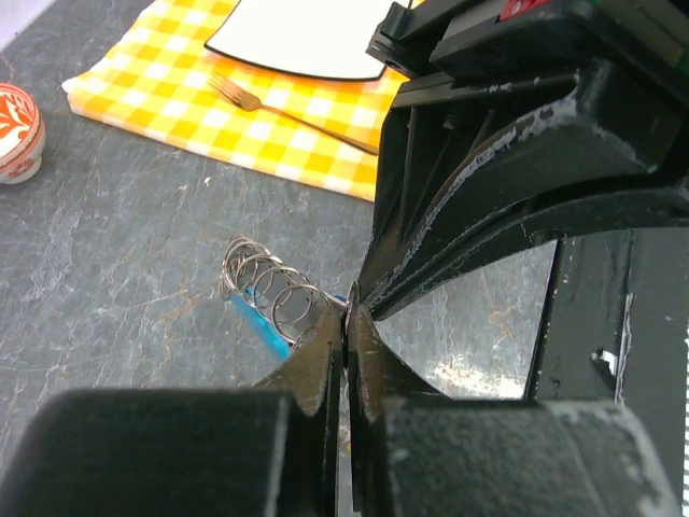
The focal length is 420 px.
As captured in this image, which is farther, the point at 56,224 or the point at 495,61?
the point at 56,224

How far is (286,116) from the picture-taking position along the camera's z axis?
0.47 m

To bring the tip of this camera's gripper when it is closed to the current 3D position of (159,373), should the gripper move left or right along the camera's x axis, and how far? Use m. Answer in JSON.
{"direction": "left", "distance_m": 0.159}

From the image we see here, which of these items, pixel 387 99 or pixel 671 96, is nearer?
pixel 671 96

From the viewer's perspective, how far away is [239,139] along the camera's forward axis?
449mm

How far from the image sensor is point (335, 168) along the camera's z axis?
1.415 ft

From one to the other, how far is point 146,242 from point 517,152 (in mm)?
394

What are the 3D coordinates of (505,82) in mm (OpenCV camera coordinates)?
(33, -38, 90)

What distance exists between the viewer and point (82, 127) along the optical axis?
47.0cm

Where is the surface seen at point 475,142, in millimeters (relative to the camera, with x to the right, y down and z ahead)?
(31, -30, 107)

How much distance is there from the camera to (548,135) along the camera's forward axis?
0.08 metres

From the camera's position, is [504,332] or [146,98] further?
[146,98]

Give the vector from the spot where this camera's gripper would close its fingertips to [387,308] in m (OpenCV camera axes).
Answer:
(0.015, 0.000, 0.011)

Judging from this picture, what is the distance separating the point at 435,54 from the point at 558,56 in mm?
37

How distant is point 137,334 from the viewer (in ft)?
1.21

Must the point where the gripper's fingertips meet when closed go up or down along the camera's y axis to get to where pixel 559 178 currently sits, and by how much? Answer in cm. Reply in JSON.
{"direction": "up", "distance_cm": 3.6}

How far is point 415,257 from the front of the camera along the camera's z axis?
0.439 ft

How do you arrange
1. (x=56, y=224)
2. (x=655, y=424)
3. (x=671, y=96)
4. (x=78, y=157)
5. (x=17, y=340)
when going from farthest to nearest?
(x=78, y=157), (x=56, y=224), (x=17, y=340), (x=655, y=424), (x=671, y=96)

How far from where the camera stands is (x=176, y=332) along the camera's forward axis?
1.206 feet

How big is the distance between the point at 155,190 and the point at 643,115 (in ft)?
1.45

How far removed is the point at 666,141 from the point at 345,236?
0.34 metres

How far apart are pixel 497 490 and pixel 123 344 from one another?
39.8 cm

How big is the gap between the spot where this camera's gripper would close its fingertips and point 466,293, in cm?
25.3

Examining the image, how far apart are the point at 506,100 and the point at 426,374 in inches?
11.33

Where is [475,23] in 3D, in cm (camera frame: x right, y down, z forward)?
(2.7, -5.1, 9.1)

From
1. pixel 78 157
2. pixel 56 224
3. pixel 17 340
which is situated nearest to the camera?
pixel 17 340

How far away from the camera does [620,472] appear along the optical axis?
0.03 meters
